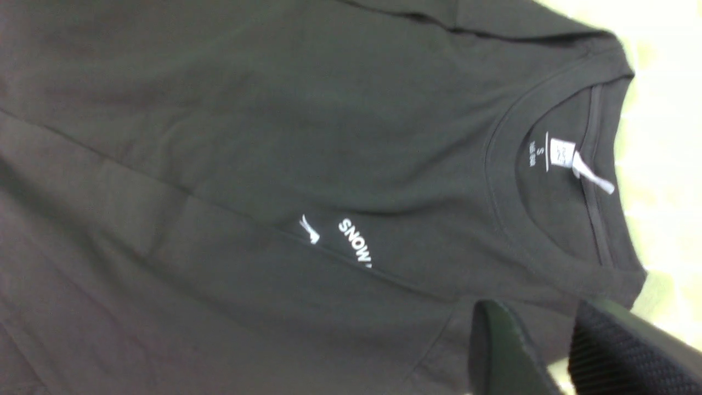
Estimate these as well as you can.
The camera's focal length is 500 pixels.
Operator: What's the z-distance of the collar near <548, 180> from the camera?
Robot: 373 mm
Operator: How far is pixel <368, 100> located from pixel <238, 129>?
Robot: 107 mm
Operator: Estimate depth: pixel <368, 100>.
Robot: 407 mm
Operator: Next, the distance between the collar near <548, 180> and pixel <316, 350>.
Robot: 209 mm
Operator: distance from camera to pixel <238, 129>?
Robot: 401 mm
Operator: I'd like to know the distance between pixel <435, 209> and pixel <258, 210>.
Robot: 133 mm
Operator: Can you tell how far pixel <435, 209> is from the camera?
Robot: 370 mm
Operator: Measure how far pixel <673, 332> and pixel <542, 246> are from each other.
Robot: 101 mm
